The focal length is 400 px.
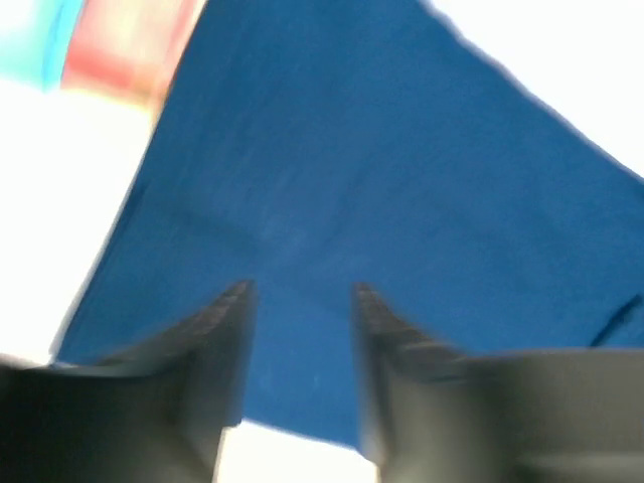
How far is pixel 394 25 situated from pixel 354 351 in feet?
0.745

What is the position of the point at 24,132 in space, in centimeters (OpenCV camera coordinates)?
(-15.9, -6.2, 21.4)

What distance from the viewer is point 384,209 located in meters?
0.279

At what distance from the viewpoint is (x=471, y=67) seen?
0.275 meters

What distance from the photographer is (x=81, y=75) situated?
7.73 inches

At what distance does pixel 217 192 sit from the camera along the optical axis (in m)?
0.247

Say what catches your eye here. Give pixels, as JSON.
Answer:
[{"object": "turquoise shirt", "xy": [30, 41]}]

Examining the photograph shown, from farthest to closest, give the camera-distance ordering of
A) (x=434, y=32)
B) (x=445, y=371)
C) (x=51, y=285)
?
(x=434, y=32), (x=51, y=285), (x=445, y=371)

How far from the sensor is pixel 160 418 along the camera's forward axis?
0.081 metres

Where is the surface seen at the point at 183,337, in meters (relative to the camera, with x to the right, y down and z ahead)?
(-0.032, 0.023, 0.097)

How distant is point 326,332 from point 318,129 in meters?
0.142

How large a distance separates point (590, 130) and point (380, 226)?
0.632 ft

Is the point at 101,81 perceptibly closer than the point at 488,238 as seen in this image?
Yes

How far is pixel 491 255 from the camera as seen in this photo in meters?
0.310

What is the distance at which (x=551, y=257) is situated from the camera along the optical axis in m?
0.326

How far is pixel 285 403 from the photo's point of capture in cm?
28.9

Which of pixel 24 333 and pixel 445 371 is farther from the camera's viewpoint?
pixel 24 333

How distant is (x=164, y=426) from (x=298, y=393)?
0.721ft
